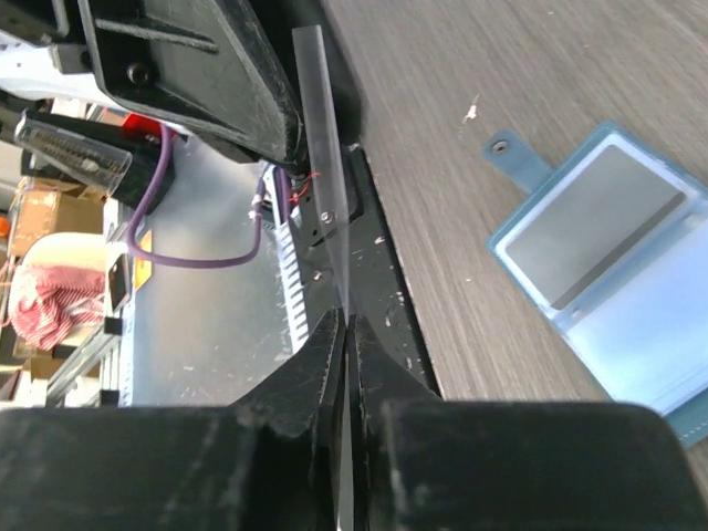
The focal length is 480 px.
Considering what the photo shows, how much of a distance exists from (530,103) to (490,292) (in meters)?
0.132

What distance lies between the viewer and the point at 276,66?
0.391ft

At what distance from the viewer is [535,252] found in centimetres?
28.3

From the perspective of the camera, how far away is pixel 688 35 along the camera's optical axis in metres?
0.264

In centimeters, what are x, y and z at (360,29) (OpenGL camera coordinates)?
(0.6, 24.2, -49.0)

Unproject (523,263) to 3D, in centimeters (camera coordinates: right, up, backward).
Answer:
(10.3, 0.1, -28.8)

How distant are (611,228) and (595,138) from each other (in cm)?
6.0

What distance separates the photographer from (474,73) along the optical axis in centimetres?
36.7

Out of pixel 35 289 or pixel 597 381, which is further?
pixel 35 289

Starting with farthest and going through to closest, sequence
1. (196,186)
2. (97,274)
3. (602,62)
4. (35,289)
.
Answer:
(97,274), (35,289), (196,186), (602,62)

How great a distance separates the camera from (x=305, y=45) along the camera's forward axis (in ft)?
0.410

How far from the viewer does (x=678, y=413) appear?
210 millimetres

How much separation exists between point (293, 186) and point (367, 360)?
40.7 cm

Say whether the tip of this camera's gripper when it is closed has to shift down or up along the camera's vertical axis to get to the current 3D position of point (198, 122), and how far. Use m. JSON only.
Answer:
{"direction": "up", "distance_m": 0.058}

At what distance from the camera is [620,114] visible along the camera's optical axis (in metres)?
0.280

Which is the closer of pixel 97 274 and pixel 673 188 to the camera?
pixel 673 188

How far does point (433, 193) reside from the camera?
366mm

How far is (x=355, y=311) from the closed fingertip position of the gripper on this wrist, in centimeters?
23.6

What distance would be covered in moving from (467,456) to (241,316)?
494 millimetres

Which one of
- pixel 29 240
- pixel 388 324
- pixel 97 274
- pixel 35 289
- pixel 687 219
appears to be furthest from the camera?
pixel 29 240

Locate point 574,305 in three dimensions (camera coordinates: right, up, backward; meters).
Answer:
(0.120, -0.022, -0.259)

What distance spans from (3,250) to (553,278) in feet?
14.033

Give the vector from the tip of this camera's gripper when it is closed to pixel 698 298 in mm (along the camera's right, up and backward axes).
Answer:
(160, 3, -67)

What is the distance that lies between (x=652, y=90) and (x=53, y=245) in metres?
1.640

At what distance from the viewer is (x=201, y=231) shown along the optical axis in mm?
627

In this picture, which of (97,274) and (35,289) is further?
(97,274)

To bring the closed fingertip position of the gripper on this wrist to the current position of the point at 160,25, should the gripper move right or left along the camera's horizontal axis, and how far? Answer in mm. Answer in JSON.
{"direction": "left", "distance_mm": 52}
